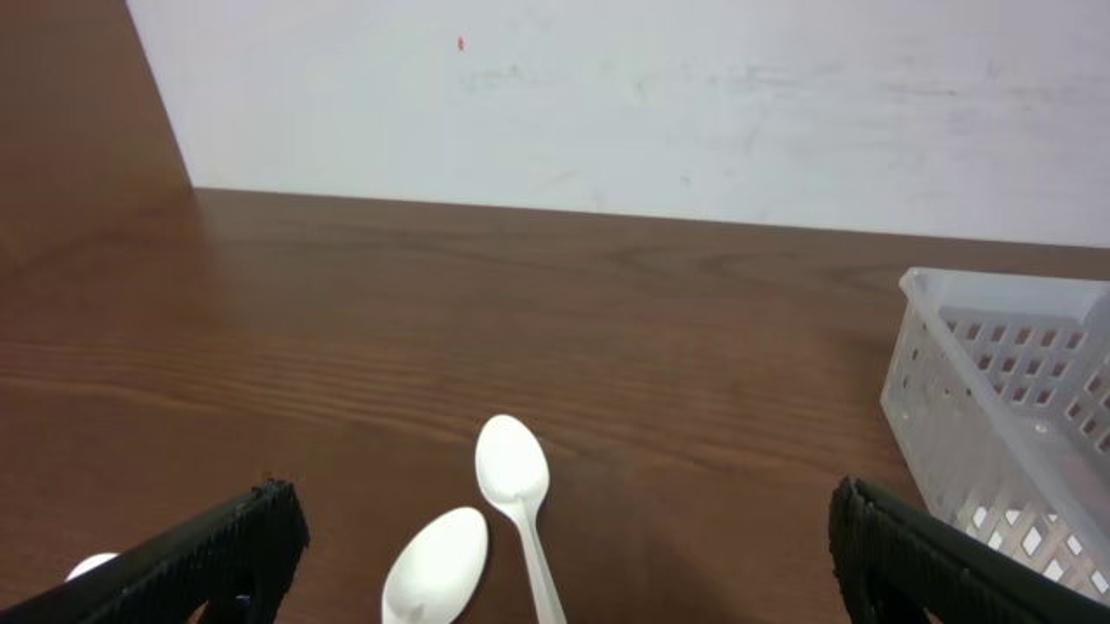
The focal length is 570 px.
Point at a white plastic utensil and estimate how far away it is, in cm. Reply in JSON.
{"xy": [434, 578], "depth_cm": 25.2}
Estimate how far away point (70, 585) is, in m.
0.06
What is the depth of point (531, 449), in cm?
30.8
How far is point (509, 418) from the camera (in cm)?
32.1
